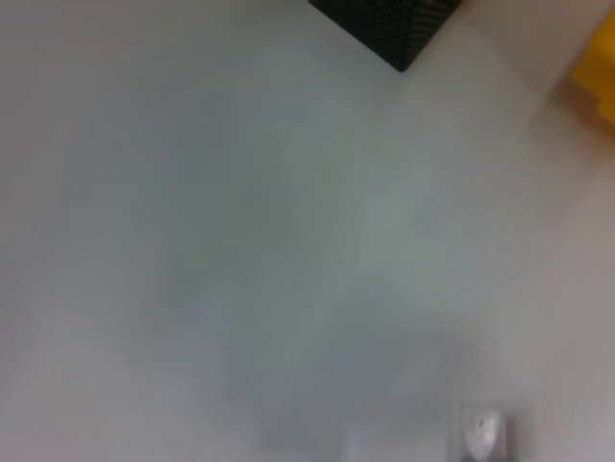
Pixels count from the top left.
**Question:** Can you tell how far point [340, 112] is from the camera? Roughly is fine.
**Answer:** about 22 cm

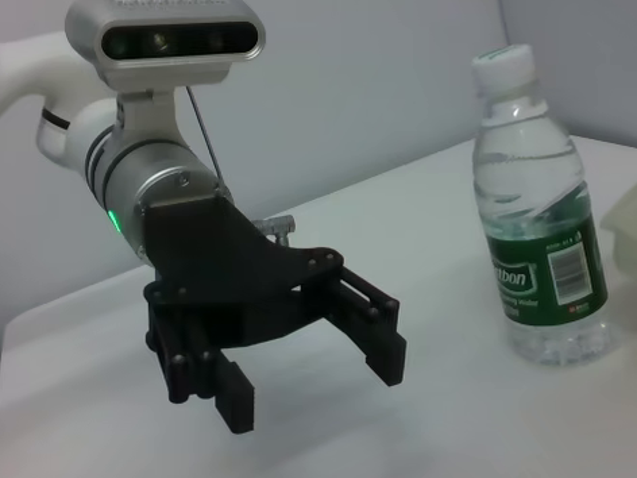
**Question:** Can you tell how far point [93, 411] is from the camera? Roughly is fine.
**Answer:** about 59 cm

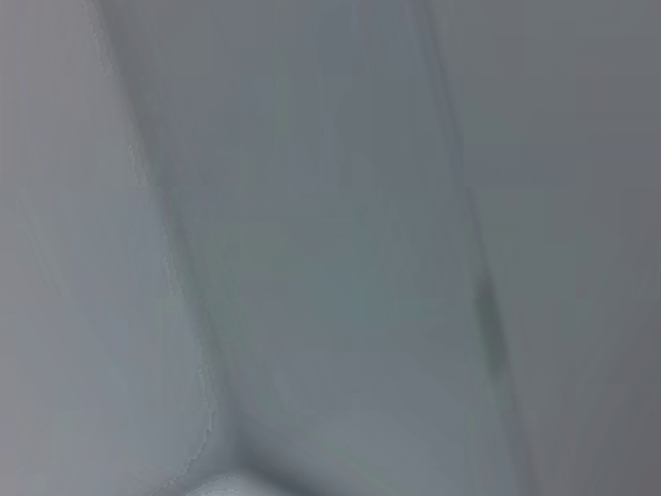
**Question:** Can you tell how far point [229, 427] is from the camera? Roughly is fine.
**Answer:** about 97 cm

